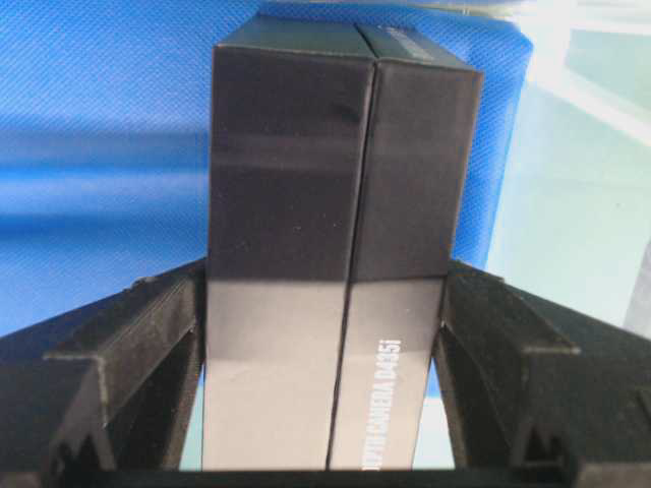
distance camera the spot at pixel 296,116 11.9 cm
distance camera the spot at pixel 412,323 14.3 cm
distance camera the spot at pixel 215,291 13.4 cm
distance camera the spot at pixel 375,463 16.2 cm
